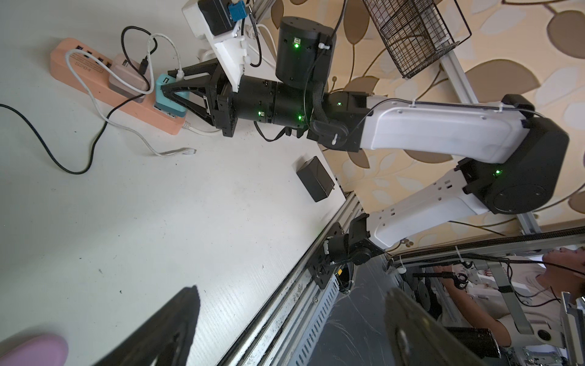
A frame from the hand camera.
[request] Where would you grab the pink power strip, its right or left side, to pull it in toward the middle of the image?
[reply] right
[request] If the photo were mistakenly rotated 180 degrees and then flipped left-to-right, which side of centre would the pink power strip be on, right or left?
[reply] left
